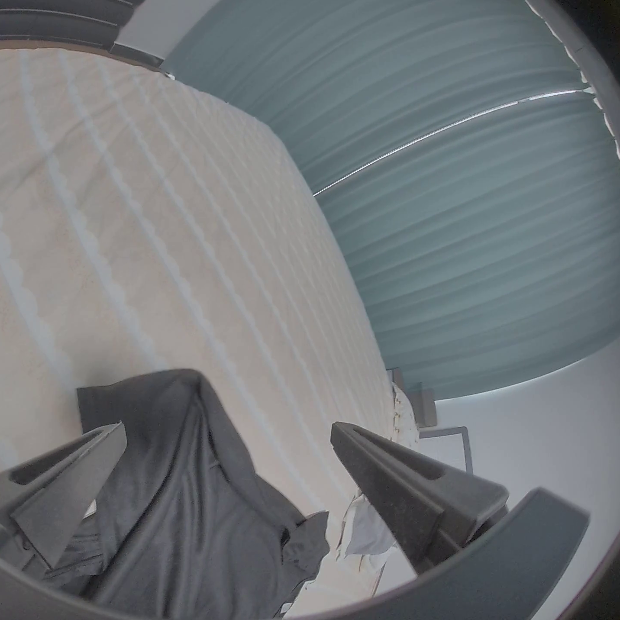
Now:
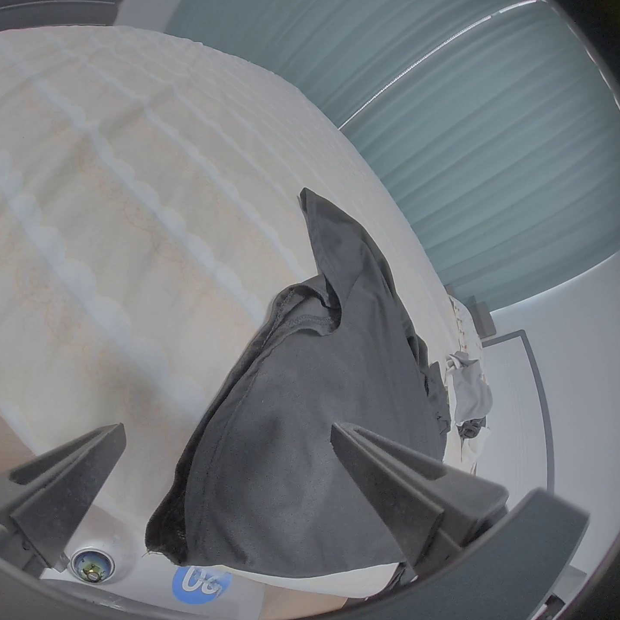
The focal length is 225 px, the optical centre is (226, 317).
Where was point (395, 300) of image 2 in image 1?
[251, 505]
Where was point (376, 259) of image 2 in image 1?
[227, 473]
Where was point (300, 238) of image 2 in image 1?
hidden
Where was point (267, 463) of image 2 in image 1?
out of view
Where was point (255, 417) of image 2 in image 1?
out of view
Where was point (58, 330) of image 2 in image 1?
out of view
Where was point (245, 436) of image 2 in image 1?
out of view
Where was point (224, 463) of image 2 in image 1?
out of view
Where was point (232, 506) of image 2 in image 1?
out of view
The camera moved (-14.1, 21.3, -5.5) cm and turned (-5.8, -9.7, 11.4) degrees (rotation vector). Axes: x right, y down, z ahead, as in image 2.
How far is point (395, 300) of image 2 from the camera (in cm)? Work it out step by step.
In image 1: (251, 505)
Lens distortion: too large to triangulate
Depth by eye ≈ 28.3 cm
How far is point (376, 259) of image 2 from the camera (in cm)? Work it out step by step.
In image 1: (227, 473)
Lens distortion: too large to triangulate
Depth by eye ≈ 26.9 cm
